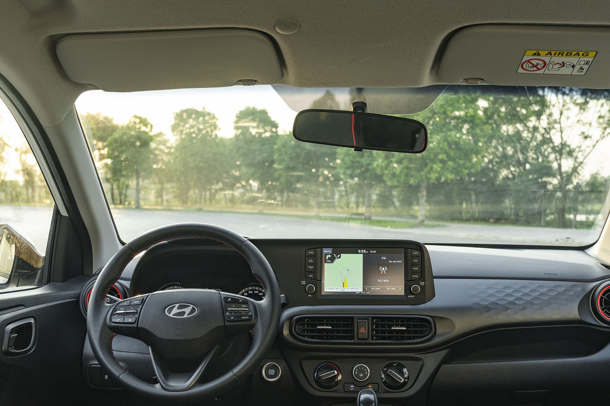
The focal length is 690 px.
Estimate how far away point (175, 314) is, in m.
1.290
